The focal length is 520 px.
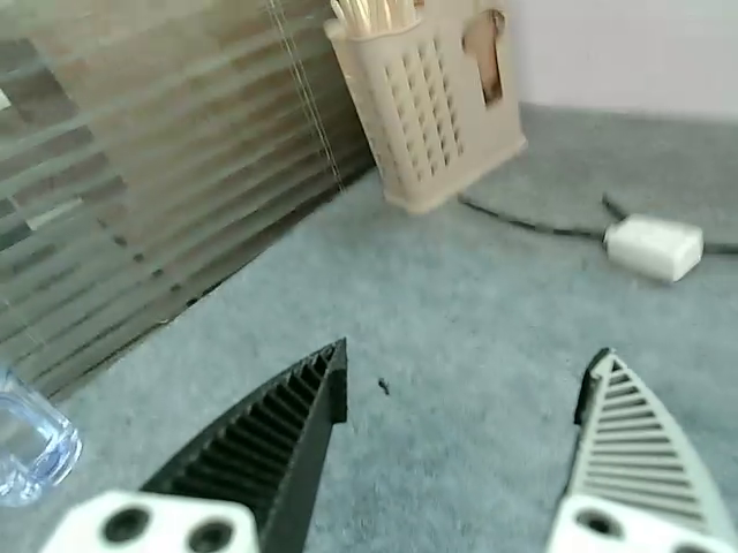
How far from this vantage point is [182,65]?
0.54 m

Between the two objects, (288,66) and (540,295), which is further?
(288,66)

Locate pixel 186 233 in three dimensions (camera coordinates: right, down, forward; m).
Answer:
(-0.194, -0.043, 0.587)

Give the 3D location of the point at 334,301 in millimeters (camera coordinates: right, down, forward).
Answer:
(-19, 23, 411)

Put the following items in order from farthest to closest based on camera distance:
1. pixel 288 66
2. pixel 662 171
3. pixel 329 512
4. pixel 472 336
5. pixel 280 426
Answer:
pixel 288 66 → pixel 662 171 → pixel 472 336 → pixel 329 512 → pixel 280 426

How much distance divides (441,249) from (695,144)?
27.2cm

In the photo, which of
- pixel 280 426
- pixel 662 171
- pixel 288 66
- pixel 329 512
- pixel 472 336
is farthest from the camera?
pixel 288 66

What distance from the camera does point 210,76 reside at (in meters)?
0.56

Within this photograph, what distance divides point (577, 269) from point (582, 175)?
0.16 metres

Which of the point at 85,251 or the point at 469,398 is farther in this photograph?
the point at 85,251

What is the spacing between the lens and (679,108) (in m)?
0.54

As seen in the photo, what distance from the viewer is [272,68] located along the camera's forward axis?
596mm

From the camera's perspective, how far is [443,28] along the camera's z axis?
0.46 meters

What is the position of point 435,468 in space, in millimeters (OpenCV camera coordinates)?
(40, 103, 276)

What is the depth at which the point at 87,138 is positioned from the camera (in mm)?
503

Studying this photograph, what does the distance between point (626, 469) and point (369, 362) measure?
262mm

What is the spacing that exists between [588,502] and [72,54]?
546 mm

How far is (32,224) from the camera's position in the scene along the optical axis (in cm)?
49.2

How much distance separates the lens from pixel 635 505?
8.3 centimetres

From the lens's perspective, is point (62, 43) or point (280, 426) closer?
point (280, 426)

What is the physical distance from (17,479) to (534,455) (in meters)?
0.32

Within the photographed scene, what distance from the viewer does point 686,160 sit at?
471 millimetres

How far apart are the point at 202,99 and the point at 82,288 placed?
0.23 metres
